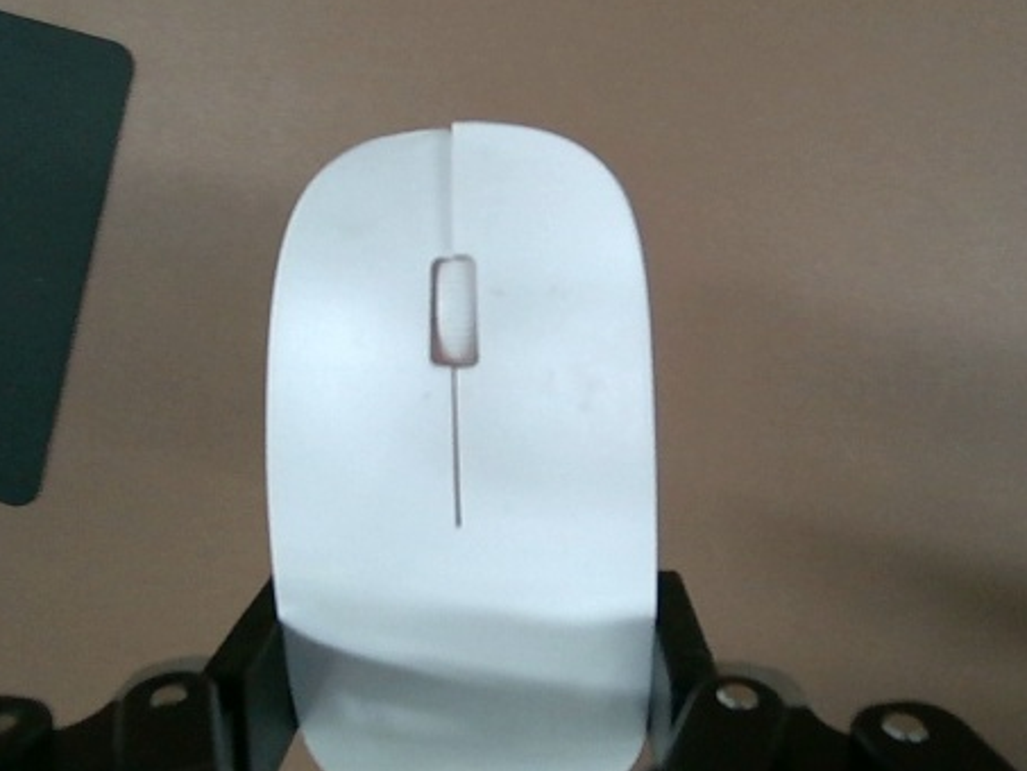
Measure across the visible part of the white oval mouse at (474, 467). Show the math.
Actual size ≈ 5.5 cm
Opposite edges: (267, 472), (653, 464)
Apparent size = √((653 − 267)² + (472 − 464)²) = 386 px
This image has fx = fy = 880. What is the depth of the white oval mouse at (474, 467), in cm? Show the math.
Depth = focal length × actual size / apparent size = 880 × 5.5 / 386 = 12.5 cm
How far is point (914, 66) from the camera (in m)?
0.348
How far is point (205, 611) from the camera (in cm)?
38.7
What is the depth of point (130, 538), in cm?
38.7
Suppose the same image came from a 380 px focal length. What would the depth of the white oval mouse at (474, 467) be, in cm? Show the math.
Depth = focal length × actual size / apparent size = 380 × 5.5 / 386 = 5.4 cm
